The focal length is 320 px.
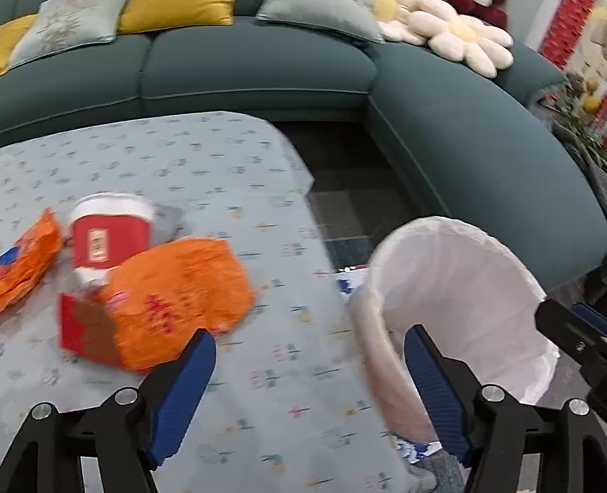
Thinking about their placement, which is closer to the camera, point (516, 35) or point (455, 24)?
point (455, 24)

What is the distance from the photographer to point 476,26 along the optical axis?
43.75 inches

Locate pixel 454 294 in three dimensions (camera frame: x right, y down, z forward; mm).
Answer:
(218, 70, 430)

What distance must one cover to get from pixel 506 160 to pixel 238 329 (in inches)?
27.43

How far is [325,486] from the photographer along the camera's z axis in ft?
0.646

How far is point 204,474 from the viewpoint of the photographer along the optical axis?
188 mm

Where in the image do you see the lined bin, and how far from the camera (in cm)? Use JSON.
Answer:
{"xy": [458, 302], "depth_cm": 42.9}

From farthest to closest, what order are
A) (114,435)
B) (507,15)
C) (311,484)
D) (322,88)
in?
(507,15) > (322,88) > (311,484) > (114,435)

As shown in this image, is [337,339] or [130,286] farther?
[337,339]

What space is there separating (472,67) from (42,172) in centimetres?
143.6

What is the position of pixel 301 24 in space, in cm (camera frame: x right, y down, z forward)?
(-0.9, -73.5, 88.7)

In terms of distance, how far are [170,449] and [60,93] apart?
0.945 metres

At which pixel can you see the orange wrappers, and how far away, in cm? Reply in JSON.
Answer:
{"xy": [181, 302], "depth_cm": 23.5}

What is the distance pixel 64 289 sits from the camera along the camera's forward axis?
0.252 metres

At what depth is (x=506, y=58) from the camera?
1032 mm

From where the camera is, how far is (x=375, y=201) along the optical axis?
3.487 feet

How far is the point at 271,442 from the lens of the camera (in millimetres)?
214

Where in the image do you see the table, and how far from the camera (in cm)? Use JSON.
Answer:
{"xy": [254, 427], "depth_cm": 21.9}

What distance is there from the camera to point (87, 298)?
0.681 ft

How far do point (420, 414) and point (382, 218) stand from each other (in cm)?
84.2
